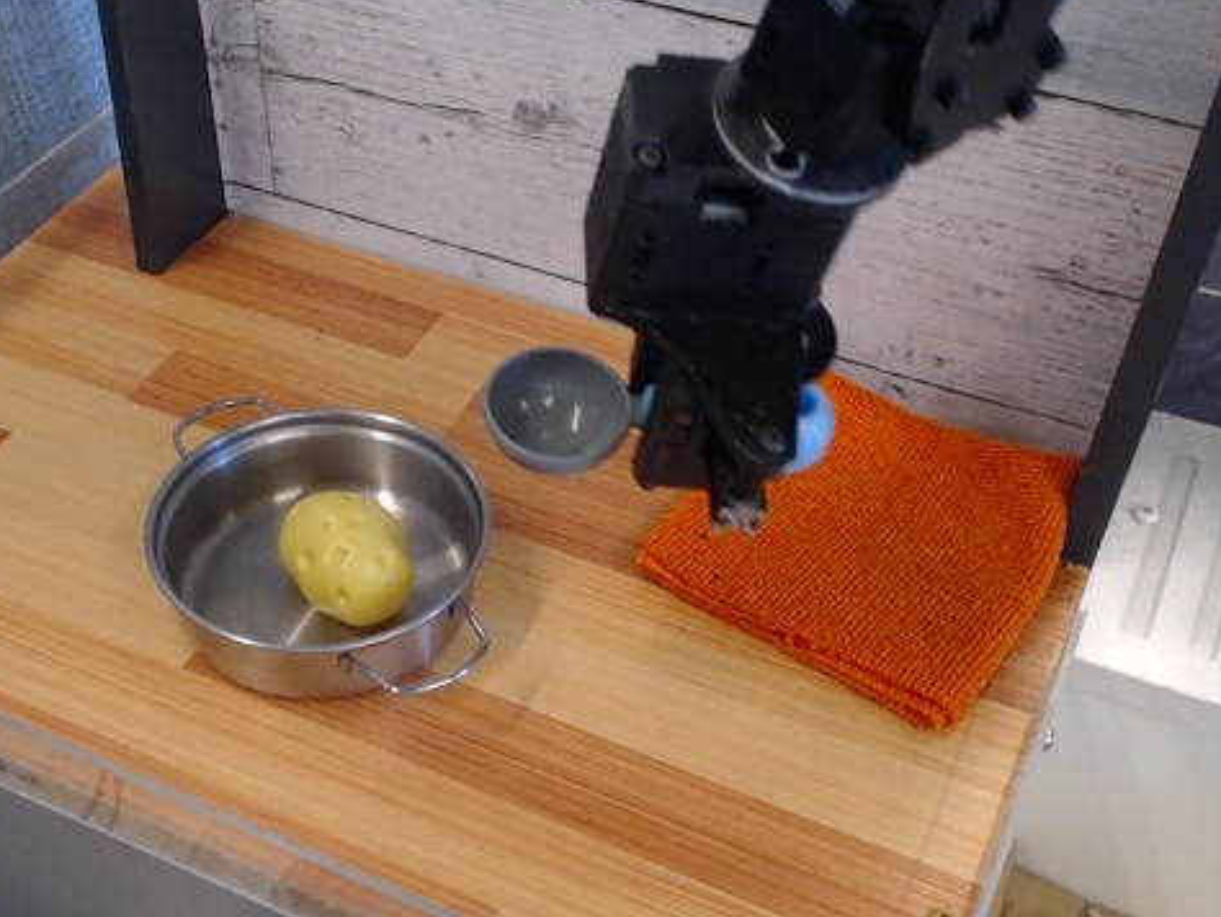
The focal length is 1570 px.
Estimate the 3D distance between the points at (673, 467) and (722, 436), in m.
0.042
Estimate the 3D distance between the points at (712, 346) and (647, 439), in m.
0.045
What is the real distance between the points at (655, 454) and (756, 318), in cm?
4.5
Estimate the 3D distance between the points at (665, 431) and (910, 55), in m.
0.105
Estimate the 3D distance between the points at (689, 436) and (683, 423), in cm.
0.6
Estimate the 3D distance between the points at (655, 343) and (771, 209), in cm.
8.4
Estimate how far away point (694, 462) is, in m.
0.376
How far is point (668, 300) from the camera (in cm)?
32.5
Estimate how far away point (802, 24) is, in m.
0.275
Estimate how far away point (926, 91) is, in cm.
26.5
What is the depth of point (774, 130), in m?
0.294
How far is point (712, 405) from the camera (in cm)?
33.8
